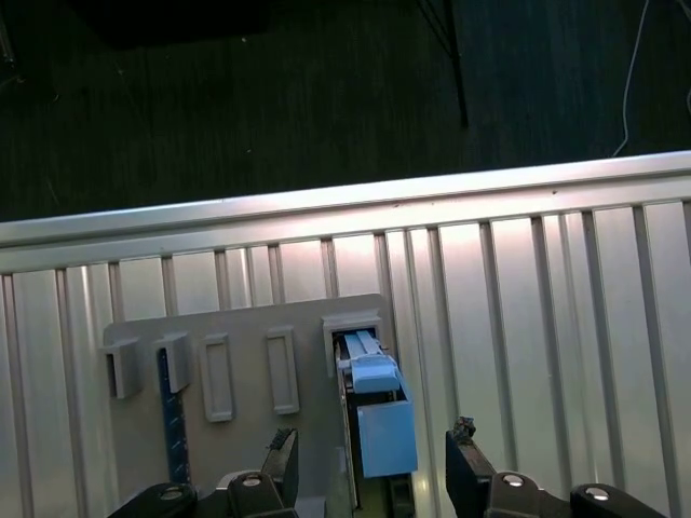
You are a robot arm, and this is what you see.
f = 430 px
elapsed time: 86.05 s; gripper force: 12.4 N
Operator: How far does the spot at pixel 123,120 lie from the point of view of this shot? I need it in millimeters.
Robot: About 1110 millimetres from the camera.
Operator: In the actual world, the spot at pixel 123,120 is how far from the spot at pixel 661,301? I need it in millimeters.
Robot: About 1209 millimetres apart.
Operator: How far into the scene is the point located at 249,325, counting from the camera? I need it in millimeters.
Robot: That's 304 millimetres.
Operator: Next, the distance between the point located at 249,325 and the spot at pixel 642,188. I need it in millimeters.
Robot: Best guess: 313 millimetres.
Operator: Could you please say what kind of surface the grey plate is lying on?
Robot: It is lying on a silvery metal surface with parallel grooves.
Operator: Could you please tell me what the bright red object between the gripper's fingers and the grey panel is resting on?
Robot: It's actually light blue, not red.
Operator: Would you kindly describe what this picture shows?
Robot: A dark two-fingered gripper is positioned above a ridged metallic surface with a grey slotted plate holding a light blue object and a narrow dark blue one.
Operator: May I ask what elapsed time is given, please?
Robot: The elapsed time given is 86.05 s.
